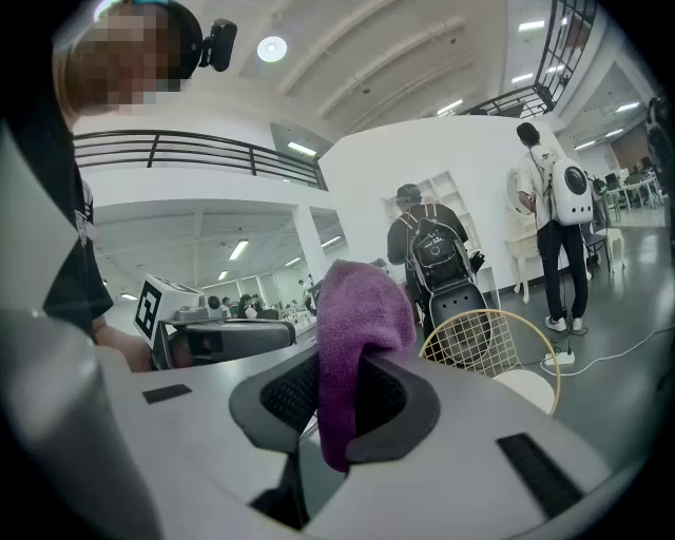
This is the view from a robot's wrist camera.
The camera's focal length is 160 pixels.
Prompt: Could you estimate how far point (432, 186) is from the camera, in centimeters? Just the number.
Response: 190.6

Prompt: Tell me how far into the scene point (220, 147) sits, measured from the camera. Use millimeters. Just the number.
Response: 1884

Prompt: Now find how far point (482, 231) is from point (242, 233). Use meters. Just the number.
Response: 4.292

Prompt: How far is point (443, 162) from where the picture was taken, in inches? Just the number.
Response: 71.4

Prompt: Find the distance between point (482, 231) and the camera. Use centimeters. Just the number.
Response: 166.1

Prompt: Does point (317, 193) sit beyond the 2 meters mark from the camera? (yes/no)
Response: Yes

